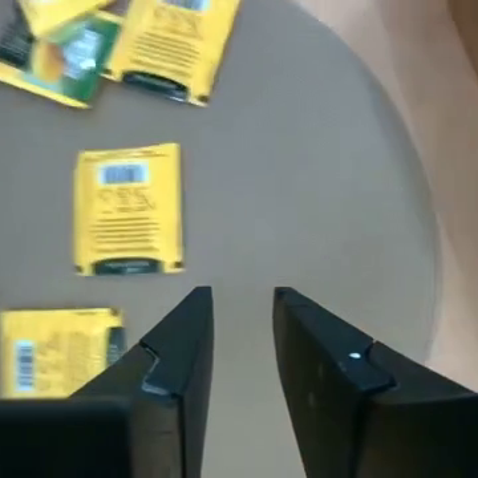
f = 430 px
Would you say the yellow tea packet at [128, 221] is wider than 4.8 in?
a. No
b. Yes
a.
